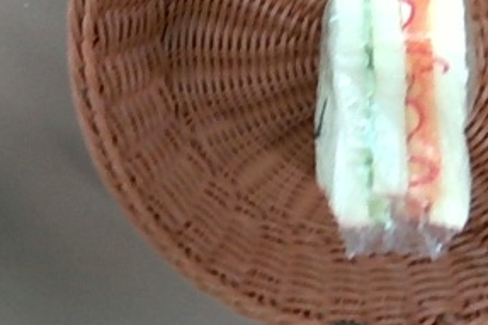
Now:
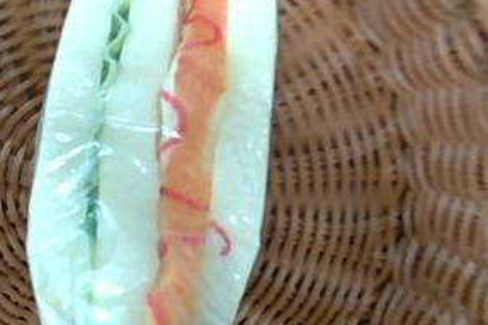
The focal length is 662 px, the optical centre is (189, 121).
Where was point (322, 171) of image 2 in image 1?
out of view
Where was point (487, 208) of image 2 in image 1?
out of view
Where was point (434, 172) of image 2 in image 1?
out of view
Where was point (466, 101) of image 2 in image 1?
out of view
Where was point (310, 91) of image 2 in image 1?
out of view
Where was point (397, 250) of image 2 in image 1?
out of view
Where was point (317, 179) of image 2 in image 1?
out of view
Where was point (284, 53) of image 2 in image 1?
out of view
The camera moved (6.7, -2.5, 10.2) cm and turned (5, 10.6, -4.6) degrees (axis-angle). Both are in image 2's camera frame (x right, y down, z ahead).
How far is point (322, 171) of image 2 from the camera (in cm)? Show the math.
In image 1: out of view, so can't triangulate
Depth by eye ≈ 23.1 cm
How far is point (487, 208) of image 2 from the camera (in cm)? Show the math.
In image 1: out of view, so can't triangulate
Depth by eye ≈ 20.0 cm
